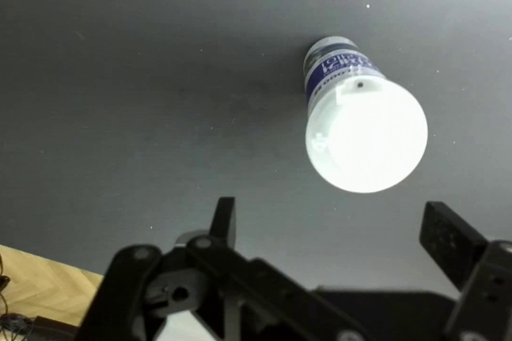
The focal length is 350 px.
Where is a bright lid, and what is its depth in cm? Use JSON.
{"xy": [366, 135], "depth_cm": 17.4}
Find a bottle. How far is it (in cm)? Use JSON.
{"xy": [339, 66], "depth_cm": 23.9}
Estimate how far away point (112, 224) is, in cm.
50.6
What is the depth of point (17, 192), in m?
0.490
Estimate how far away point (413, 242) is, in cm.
48.2
